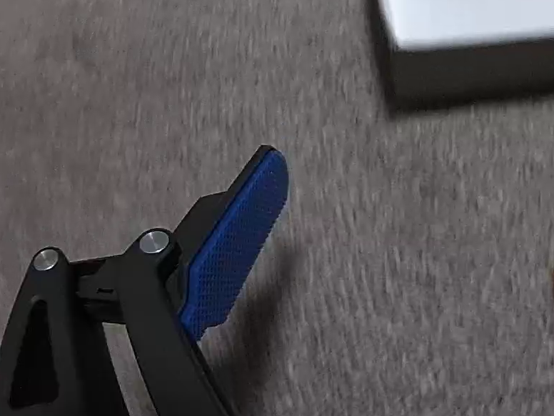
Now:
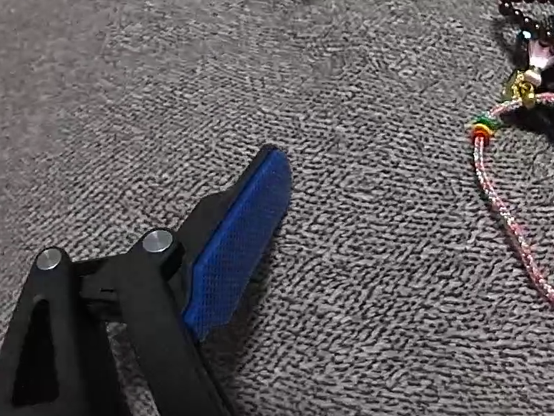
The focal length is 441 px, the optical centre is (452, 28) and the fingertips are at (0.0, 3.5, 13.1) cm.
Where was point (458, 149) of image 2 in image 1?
[543, 287]
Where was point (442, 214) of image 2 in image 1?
[528, 345]
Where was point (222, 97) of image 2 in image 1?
[315, 228]
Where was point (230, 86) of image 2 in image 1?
[321, 216]
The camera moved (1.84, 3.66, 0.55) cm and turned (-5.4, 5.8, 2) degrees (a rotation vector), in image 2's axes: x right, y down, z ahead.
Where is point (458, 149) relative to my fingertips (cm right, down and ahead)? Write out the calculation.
Match in image 1: (543, 287)
Lens distortion: too large to triangulate
Depth: about 13.4 cm
Right of the camera = (x - centre x) * depth / focal length = (458 - 452) * 13.4 / 441 = 0.2 cm
Down from the camera = (y - centre y) * depth / focal length = (149 - 28) * 13.4 / 441 = 3.7 cm
From the fingertips = (right, down, depth) - fingertips = (0.2, 3.7, 13.4) - (0.0, 3.5, 13.1) = (0.2, 0.2, 0.3) cm
Would closing now pinch that exact spot? yes
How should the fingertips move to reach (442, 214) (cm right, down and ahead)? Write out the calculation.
Match in image 1: (528, 345)
Lens distortion: too large to triangulate
Depth: about 11.5 cm
Right of the camera: about -0.3 cm
Down from the camera: about 5.2 cm
From the fingertips = (right, down, depth) - fingertips = (-0.3, 5.2, 11.5) - (0.0, 3.5, 13.1) = (-0.3, 1.7, -1.6) cm
Would closing now pinch that exact spot? maybe
